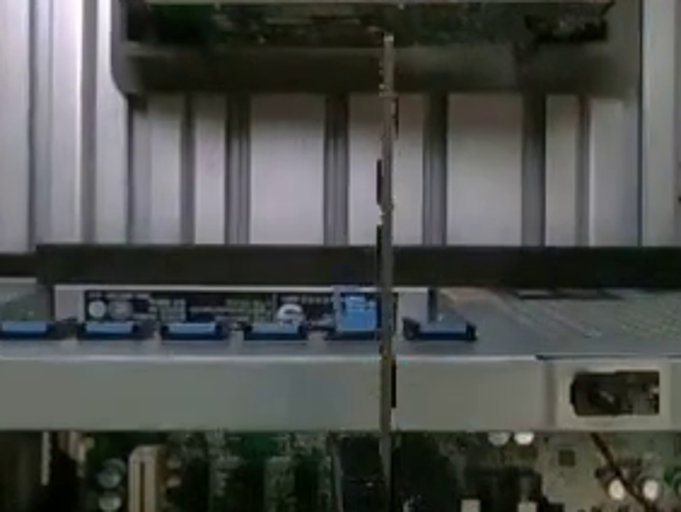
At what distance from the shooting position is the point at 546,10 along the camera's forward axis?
303mm

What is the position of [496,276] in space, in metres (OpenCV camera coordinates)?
(0.059, 0.007, 0.368)

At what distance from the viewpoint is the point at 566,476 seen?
1.203 ft

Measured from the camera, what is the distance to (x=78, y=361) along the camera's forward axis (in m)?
0.21

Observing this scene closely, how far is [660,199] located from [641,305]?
0.248ft

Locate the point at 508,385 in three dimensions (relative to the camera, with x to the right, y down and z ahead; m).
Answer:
(0.037, 0.028, 0.212)

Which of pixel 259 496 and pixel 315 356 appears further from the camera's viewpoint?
pixel 259 496

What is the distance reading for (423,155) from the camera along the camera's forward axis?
37.6 cm

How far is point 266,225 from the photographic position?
0.38 meters

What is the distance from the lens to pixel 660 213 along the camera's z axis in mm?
380

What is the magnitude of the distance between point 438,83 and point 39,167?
0.16 m

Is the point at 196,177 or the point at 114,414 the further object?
the point at 196,177

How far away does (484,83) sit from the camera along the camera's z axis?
0.38m

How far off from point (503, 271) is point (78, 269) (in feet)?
0.53

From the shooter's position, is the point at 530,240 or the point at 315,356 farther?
the point at 530,240

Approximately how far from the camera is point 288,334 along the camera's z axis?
24.0 centimetres

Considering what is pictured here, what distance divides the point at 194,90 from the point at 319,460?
150 mm

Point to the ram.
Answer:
(385, 259)
